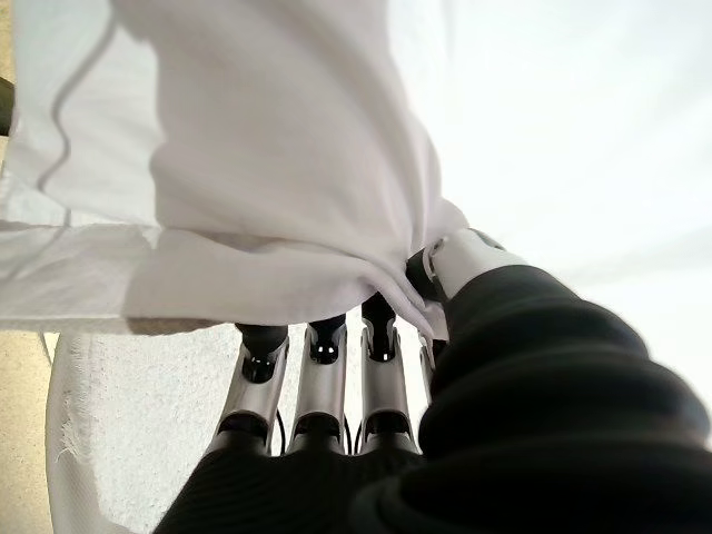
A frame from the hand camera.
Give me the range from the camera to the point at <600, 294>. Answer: About 0.155 m.
